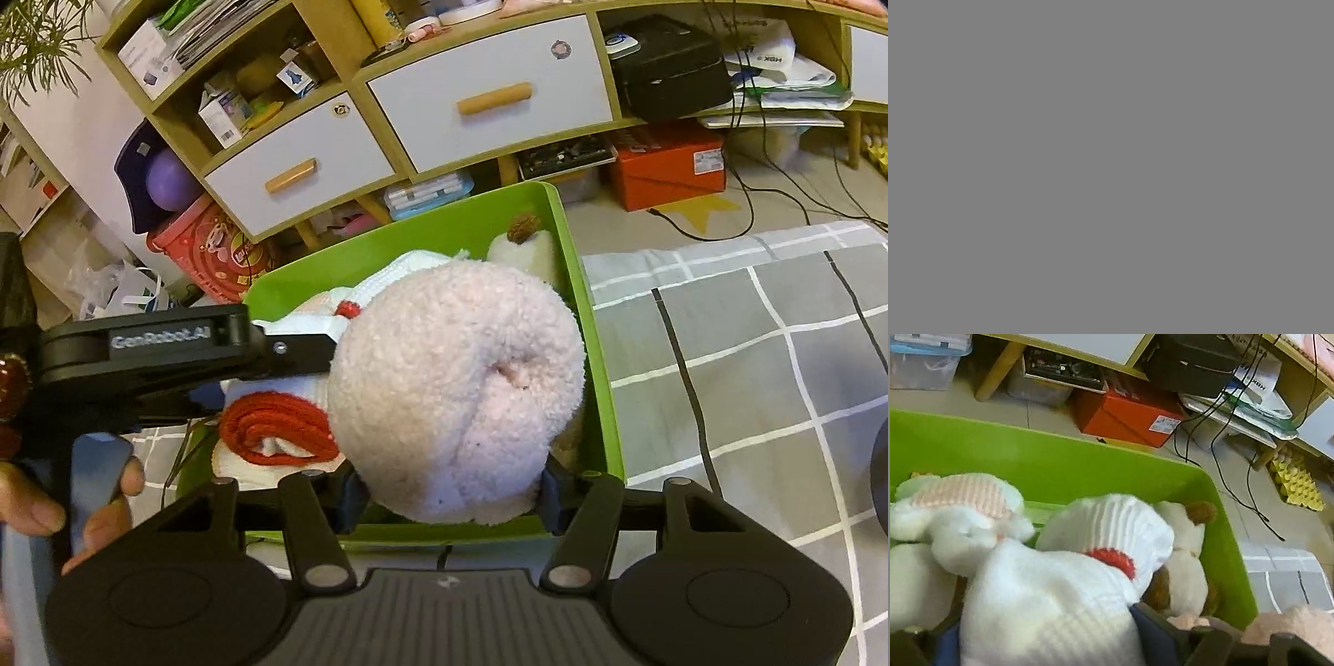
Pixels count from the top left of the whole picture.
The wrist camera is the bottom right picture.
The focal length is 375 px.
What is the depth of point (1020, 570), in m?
0.134
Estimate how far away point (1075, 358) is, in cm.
72.5
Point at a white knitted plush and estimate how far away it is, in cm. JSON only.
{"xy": [1049, 612], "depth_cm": 12.3}
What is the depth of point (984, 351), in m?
0.720
